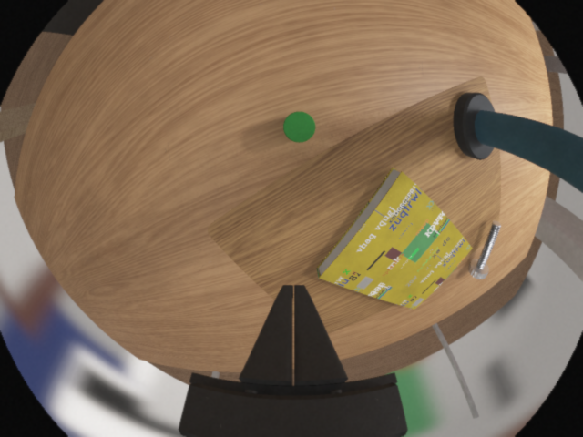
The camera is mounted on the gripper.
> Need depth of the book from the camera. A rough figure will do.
Roughly 21 centimetres
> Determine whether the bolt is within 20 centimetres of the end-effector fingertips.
No
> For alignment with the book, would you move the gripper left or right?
Right
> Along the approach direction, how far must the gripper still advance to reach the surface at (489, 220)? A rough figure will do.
Roughly 11 centimetres
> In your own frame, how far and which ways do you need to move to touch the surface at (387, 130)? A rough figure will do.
10 centimetres right / 10 centimetres up / 10 centimetres forward
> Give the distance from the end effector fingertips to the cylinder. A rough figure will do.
Roughly 12 centimetres
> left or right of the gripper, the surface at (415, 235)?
Right
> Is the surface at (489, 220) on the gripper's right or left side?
Right
